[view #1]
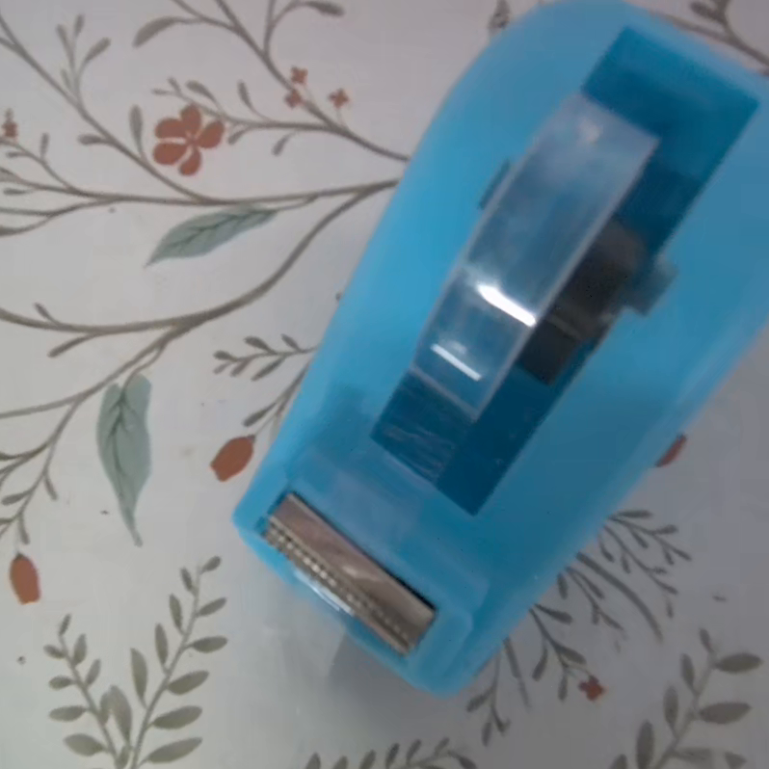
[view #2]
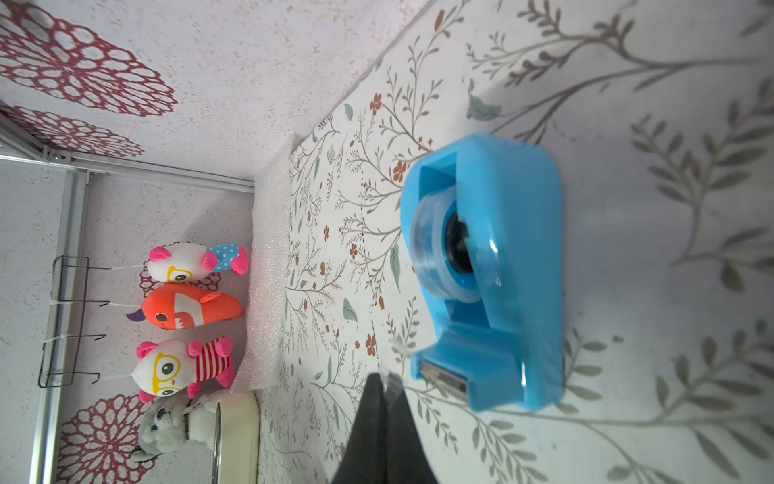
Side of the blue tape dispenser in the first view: right.
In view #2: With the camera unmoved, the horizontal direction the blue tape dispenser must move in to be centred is left.
